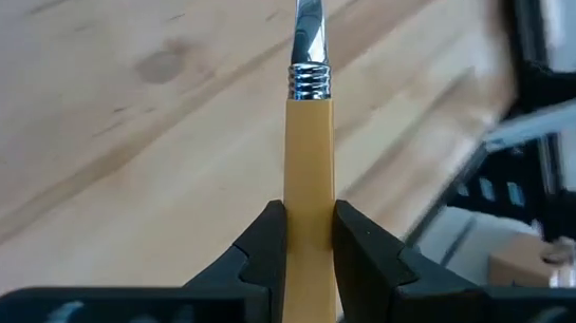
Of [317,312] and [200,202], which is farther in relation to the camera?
[200,202]

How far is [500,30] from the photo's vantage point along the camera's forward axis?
1.444 ft

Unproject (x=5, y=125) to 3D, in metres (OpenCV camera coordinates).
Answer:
(-0.131, -0.017, 0.154)

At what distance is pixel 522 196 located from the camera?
0.582 m

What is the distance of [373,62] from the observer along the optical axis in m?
0.302

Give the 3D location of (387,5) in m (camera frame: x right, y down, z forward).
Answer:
(0.088, -0.139, 0.304)

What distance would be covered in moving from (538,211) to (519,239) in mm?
2437

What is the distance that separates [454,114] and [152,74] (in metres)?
0.336

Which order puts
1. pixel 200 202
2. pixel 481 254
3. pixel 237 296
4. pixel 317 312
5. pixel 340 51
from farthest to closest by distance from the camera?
pixel 481 254 > pixel 340 51 > pixel 200 202 > pixel 317 312 > pixel 237 296

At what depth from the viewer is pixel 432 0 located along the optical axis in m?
0.345

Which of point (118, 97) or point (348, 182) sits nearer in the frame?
point (118, 97)

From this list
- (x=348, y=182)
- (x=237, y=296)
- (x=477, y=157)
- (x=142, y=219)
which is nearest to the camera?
(x=237, y=296)

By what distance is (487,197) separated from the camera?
625 millimetres

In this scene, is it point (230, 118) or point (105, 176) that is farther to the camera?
point (230, 118)

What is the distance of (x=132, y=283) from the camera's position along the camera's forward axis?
19.7cm

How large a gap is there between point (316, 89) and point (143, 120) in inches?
5.09

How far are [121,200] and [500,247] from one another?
300.0 cm

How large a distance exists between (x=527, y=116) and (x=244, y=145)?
40.7cm

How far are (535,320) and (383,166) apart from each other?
0.295 metres

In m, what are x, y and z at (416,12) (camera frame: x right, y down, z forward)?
(0.125, -0.145, 0.331)

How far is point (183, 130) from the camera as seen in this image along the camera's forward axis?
8.11 inches

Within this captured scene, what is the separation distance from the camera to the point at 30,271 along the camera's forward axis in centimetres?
16.6

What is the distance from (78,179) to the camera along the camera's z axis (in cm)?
17.5
